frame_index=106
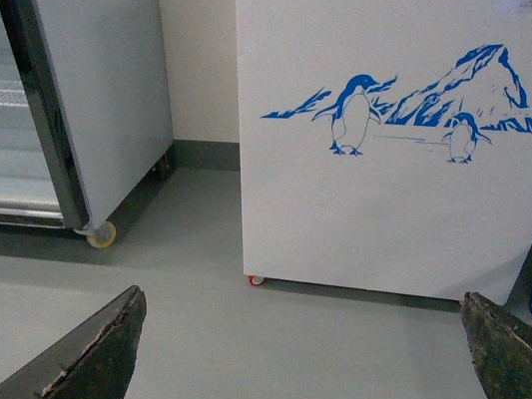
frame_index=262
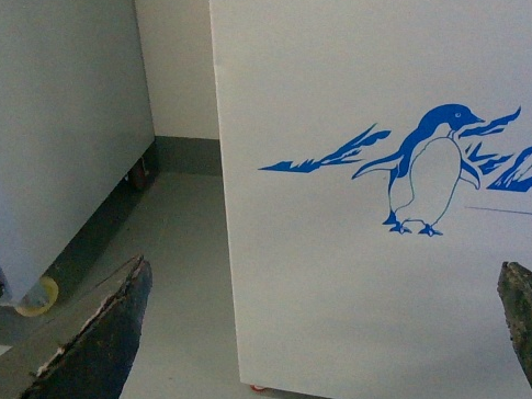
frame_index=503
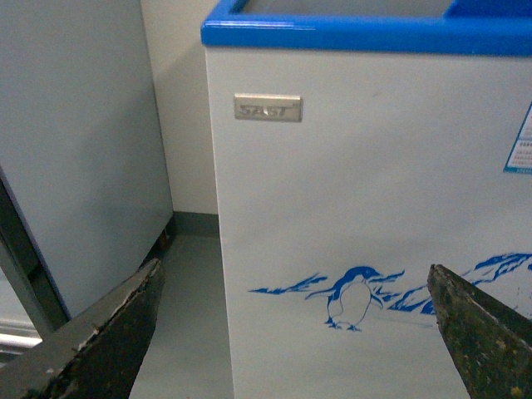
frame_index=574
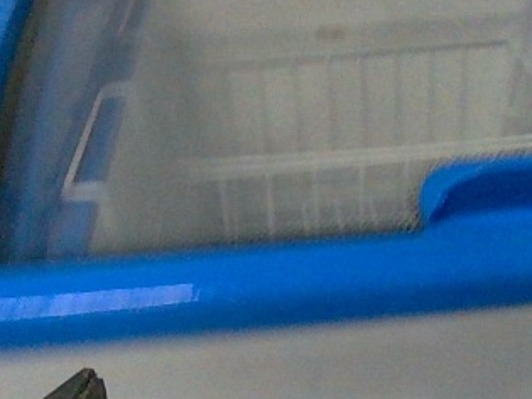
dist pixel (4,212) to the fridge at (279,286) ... 5.7 inches
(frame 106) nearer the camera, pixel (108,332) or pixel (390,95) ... pixel (108,332)
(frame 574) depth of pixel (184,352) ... 11.2 inches
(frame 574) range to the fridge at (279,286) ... 10.4 inches
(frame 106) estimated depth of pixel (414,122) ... 22.6 inches
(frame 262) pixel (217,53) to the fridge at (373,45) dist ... 4.9 inches
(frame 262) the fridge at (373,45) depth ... 12.7 inches
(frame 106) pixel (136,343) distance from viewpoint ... 3.7 inches
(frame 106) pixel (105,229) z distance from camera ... 37.0 inches
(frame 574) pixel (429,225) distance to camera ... 11.1 inches
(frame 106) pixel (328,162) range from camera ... 24.7 inches
